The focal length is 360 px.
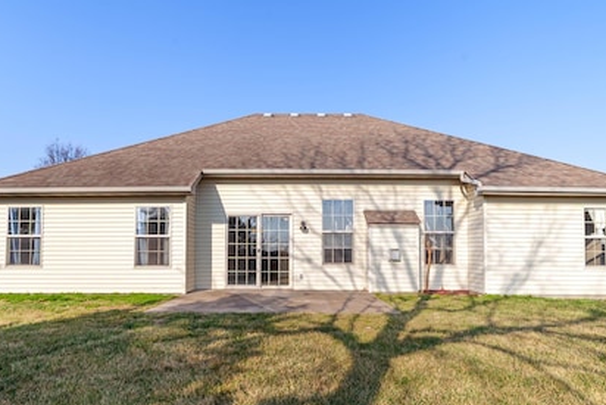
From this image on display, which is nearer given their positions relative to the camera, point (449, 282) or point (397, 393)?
point (397, 393)

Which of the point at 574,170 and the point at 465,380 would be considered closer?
the point at 465,380

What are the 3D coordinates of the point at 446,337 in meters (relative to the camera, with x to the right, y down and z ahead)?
(2.07, 1.98, 5.14)

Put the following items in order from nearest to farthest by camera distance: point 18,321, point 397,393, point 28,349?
1. point 397,393
2. point 28,349
3. point 18,321

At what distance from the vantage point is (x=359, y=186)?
413 inches

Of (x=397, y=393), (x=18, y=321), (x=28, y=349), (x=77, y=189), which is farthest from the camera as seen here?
(x=77, y=189)

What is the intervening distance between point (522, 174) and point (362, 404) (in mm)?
9383

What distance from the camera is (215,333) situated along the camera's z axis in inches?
209

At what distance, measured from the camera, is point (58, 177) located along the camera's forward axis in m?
9.96

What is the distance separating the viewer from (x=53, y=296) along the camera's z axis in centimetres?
878

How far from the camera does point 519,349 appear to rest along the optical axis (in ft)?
15.1

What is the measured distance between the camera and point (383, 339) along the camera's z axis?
501cm

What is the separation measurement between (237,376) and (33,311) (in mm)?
5741

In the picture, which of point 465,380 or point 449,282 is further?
point 449,282

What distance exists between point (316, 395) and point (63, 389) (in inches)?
92.6

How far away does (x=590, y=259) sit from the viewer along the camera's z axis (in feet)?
31.6

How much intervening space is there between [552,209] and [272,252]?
7.55 metres

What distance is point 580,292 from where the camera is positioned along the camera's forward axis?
942 cm

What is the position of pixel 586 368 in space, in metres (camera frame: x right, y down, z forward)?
(3.14, 1.86, 3.93)

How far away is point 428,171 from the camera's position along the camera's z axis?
9982mm

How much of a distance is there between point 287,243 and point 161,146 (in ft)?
18.3

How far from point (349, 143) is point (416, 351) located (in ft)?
28.0

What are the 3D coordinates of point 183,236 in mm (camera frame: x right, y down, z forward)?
(-3151, 924, 9453)
